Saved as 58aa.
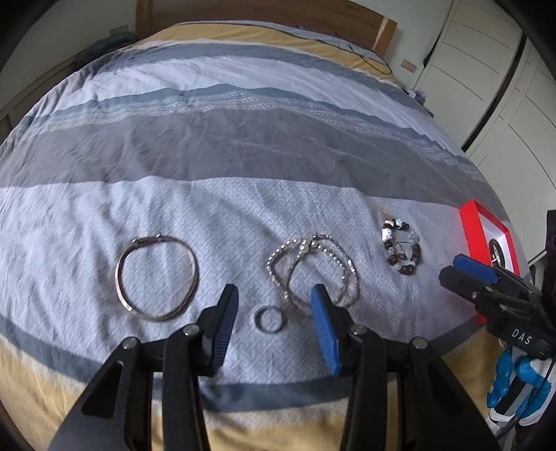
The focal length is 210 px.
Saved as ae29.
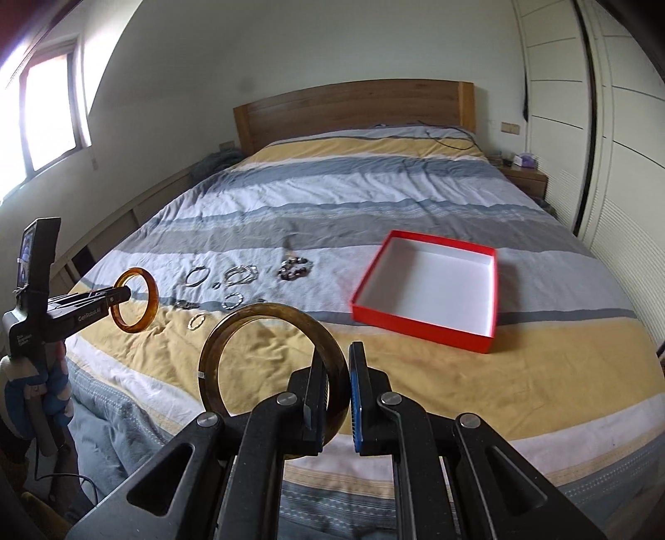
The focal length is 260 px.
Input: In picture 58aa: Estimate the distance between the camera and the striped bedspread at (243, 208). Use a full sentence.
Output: The depth at the striped bedspread at (243, 208) is 18.7 centimeters.
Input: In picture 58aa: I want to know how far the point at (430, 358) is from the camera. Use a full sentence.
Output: The distance from the camera to the point at (430, 358) is 5.1 centimeters.
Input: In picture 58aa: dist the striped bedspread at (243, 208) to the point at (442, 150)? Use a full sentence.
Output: The point at (442, 150) lies at a distance from the striped bedspread at (243, 208) of about 58.3 centimeters.
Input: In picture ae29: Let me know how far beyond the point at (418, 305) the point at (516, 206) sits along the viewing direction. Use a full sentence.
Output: The depth of the point at (516, 206) exceeds that of the point at (418, 305) by 22.4 centimeters.
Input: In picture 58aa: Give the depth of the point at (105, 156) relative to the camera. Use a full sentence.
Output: Seen from the camera, the point at (105, 156) lies at a depth of 19.5 centimeters.
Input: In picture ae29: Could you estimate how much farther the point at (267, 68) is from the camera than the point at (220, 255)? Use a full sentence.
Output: Along the optical axis, the point at (267, 68) is offset behind the point at (220, 255) by 81.8 centimeters.
